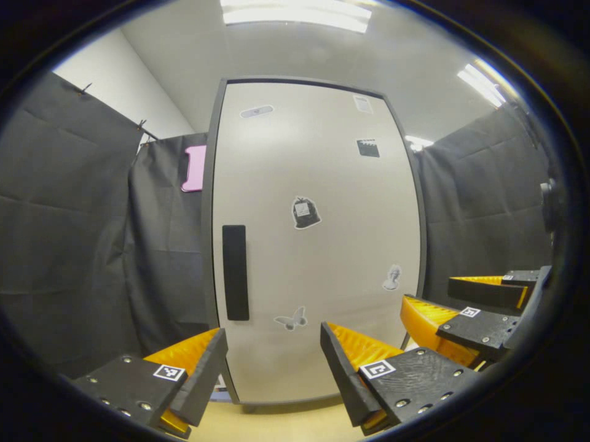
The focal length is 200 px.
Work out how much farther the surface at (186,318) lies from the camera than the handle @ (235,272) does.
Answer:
590 millimeters
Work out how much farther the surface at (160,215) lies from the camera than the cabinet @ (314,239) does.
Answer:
659 millimeters
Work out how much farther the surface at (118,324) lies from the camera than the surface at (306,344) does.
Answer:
283 millimeters
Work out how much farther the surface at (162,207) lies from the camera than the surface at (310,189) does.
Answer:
669 millimeters
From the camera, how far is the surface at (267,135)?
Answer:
323 millimeters
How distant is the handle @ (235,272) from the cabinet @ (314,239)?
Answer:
137 millimeters
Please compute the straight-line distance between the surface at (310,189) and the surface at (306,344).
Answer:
313 millimeters
